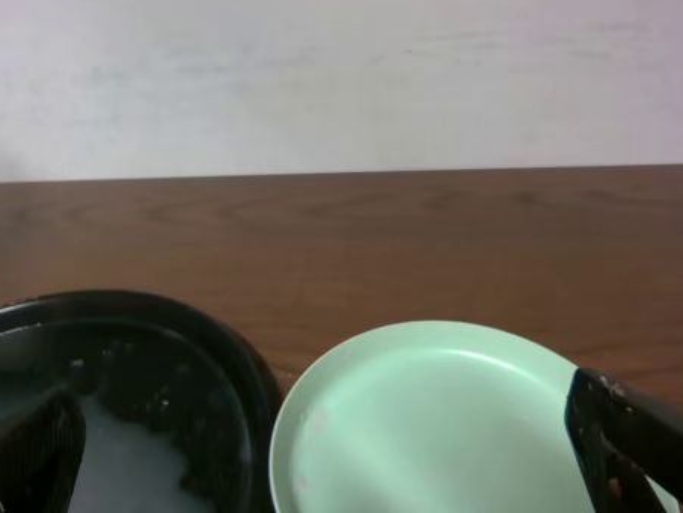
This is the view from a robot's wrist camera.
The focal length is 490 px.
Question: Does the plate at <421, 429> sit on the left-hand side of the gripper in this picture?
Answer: No

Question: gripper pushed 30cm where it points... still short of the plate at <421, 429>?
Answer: No

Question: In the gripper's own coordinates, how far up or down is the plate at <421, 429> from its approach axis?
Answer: Down: 14.3cm

